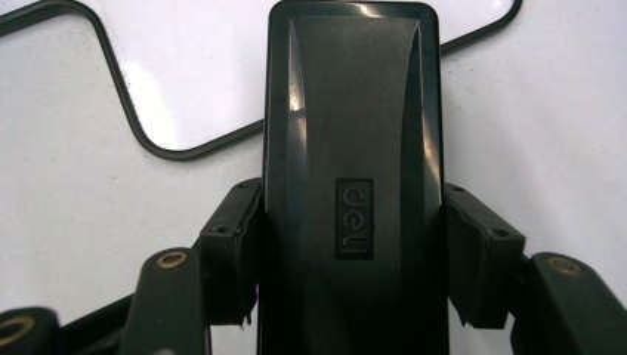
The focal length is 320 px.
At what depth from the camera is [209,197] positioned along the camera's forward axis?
0.384ft

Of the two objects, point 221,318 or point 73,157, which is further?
point 73,157

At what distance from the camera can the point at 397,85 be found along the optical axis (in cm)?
8.0

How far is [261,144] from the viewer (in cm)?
11.9

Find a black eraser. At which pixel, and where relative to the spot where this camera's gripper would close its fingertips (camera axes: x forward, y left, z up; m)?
(354, 178), offset (-0.034, -0.001, 0.006)

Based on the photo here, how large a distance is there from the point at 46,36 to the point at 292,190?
0.129 meters

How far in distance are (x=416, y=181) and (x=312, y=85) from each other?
3.5cm

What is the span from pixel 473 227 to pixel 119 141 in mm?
123

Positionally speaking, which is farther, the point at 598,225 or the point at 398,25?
the point at 598,225

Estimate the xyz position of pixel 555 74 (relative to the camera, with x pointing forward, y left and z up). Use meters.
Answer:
(0.127, -0.097, 0.041)

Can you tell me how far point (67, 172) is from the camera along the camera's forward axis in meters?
0.119

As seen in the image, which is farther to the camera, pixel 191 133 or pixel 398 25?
pixel 191 133

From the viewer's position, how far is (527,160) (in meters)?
0.121

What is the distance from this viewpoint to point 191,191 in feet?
0.386

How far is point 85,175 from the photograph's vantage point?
0.391ft

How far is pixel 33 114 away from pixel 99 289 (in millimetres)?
73

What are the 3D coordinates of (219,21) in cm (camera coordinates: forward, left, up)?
(12.8, 3.7, 6.2)

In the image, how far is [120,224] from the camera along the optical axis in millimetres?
116
